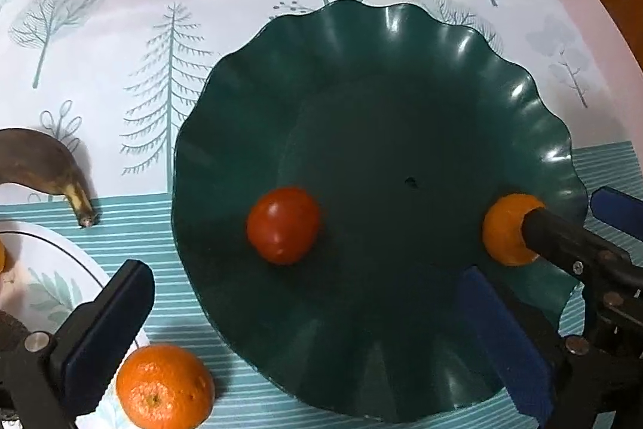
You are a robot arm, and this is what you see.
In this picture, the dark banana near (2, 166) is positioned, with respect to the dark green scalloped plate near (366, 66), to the left.
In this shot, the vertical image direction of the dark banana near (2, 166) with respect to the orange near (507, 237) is up.
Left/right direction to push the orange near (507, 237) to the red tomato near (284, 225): left.
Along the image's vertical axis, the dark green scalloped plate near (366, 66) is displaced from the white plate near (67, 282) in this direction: up.
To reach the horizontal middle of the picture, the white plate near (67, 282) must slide right.
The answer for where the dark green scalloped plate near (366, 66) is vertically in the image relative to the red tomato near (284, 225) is up.
